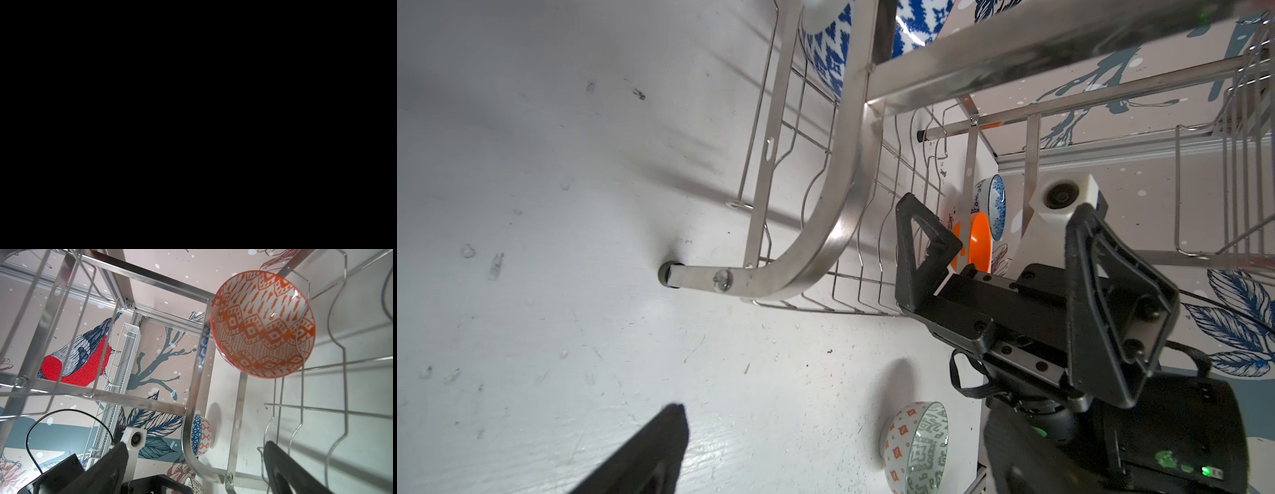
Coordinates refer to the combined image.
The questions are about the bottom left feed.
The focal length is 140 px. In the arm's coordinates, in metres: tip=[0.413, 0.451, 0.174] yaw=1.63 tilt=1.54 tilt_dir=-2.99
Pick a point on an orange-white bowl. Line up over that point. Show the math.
Orange-white bowl: at (262, 323)
Spot straight below the gripper: (357, 482)
Gap right in the image ≈ 0.073 m (measured in the arm's xy plane; from this camera angle, the point appears left of the landing spot)
Gap up in the image ≈ 0.138 m
Image right, in the arm's axes = (cos(yaw), sin(yaw)) = (cos(1.63), sin(1.63)) = (-0.059, 0.998)
Image up, in the arm's axes = (-sin(yaw), cos(yaw)) = (-0.998, -0.059)
Move = gap right × image right + gap up × image up = 0.073 × (-0.059, 0.998) + 0.138 × (-0.998, -0.059) = (-0.142, 0.065) m
Target = tip + move = (0.413, 0.451) + (-0.142, 0.065) = (0.271, 0.516) m
Distance to move = √((-0.142)² + 0.065²) = 0.156 m
Already lined up (within 0.02 m)? 0.156 ≥ 0.02, so no
